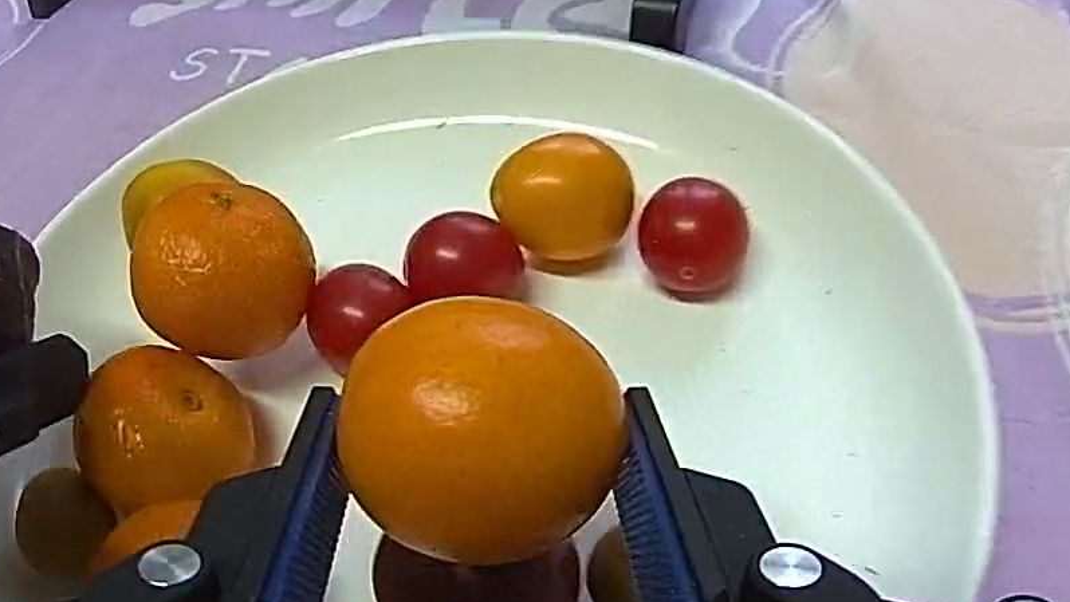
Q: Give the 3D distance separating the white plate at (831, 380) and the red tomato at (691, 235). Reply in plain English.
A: roughly 5.1 cm
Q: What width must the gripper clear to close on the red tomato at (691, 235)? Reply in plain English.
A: Probably around 2.9 cm.
